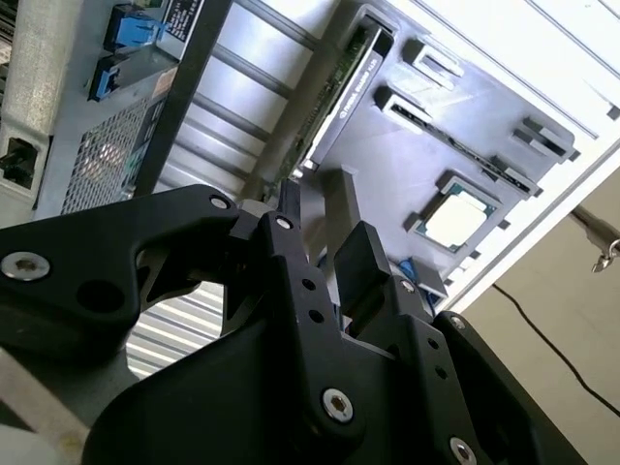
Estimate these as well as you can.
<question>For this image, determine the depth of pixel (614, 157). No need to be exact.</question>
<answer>32 cm</answer>
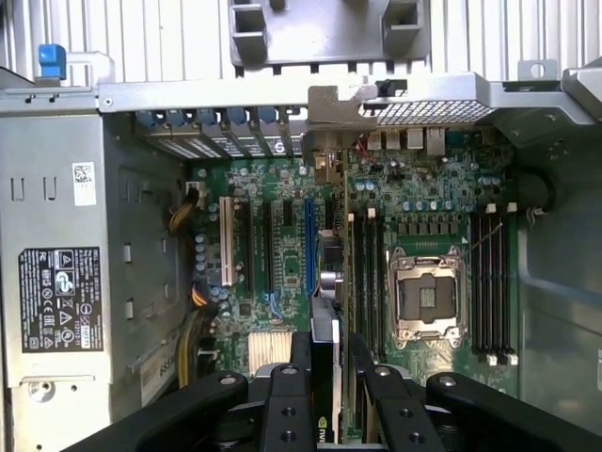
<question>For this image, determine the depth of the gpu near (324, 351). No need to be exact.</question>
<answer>13 cm</answer>
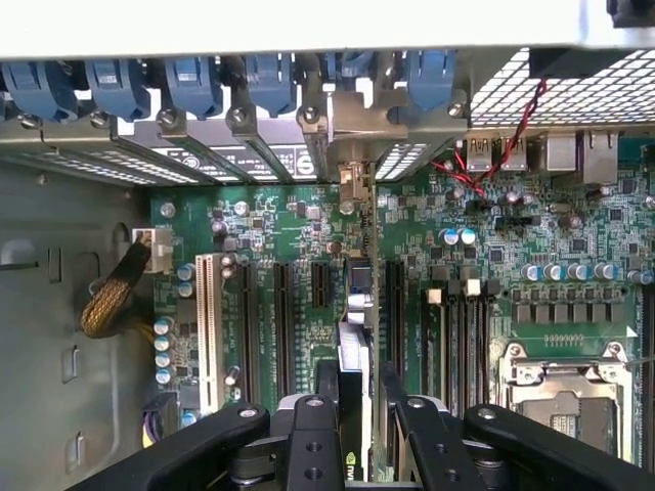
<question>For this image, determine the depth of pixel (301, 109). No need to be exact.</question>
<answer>11 cm</answer>
